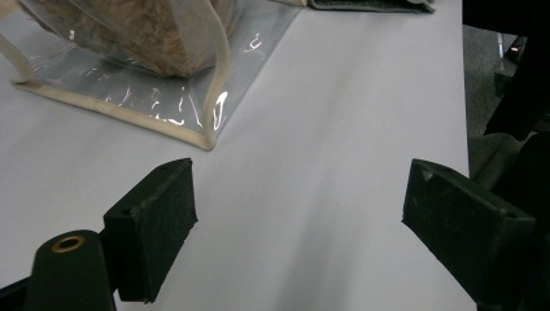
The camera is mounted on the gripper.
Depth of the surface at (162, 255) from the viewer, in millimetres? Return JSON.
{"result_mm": 75}
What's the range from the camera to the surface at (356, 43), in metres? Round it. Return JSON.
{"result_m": 0.32}
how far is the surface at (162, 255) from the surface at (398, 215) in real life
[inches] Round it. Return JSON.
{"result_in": 7}
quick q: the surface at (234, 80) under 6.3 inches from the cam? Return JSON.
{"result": false}
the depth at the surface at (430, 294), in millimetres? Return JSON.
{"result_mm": 174}
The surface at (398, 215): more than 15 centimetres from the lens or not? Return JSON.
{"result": true}
